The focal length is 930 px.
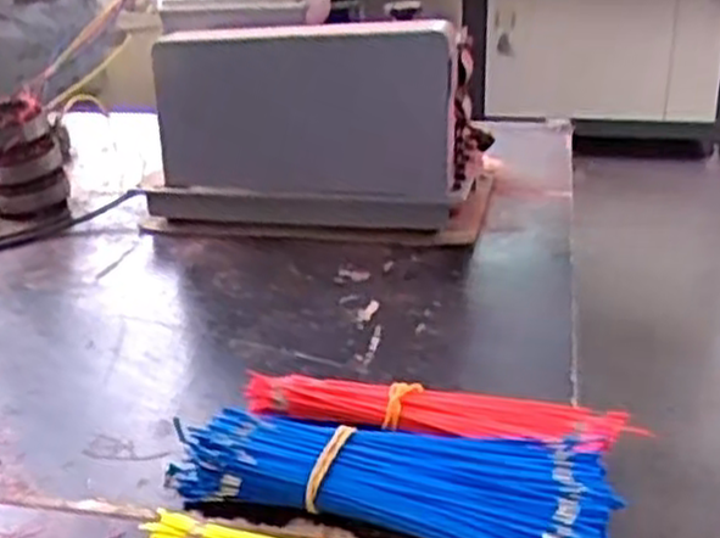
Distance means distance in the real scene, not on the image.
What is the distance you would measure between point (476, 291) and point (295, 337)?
176 millimetres

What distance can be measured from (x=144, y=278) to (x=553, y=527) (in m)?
0.505

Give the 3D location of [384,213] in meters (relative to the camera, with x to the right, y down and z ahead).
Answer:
(0.023, -0.054, 0.900)

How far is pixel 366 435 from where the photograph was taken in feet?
1.816

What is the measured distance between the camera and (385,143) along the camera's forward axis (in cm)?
108.2

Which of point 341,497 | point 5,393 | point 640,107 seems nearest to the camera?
point 341,497

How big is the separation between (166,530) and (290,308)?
323 millimetres

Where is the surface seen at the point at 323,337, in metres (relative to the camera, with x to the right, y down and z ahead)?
(-0.029, 0.055, 0.740)

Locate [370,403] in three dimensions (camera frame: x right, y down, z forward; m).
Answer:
(0.007, 0.089, 0.614)

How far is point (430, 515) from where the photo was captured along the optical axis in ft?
1.644

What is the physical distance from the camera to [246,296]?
81.6cm

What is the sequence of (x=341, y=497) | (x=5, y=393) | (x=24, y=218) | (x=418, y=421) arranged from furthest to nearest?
(x=24, y=218) > (x=5, y=393) > (x=418, y=421) > (x=341, y=497)

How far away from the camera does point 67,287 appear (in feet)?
2.797

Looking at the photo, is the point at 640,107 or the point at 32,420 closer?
the point at 32,420

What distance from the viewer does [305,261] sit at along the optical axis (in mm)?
879

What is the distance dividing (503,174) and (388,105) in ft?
0.563

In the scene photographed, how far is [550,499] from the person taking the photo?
49.9 centimetres

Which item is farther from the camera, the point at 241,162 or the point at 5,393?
the point at 241,162

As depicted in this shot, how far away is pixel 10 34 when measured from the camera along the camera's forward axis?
231.9cm

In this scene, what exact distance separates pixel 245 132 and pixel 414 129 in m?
0.196

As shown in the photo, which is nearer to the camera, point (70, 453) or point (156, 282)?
point (70, 453)

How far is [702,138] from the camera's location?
274.3 centimetres

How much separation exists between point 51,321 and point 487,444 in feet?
1.381
